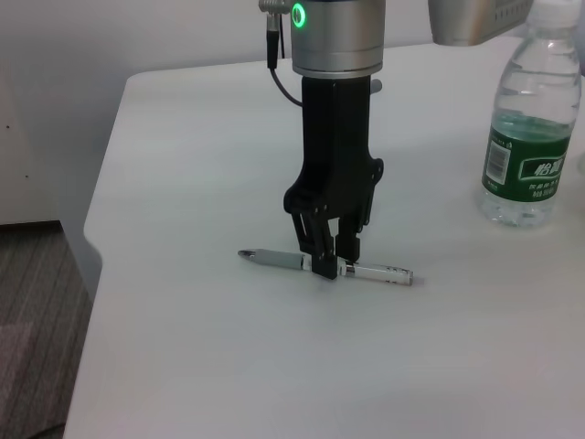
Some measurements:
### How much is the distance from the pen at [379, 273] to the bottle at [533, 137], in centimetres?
About 15.1 cm, straight-line.

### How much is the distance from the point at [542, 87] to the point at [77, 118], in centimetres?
About 66.2 cm, straight-line.

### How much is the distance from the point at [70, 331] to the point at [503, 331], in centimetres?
About 133.0 cm, straight-line.

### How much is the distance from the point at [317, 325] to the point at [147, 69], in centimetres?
About 56.1 cm, straight-line.

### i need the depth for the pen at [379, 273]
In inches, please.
Its depth is about 16.3 in.

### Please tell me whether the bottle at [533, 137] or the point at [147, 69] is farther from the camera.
It would be the point at [147, 69].

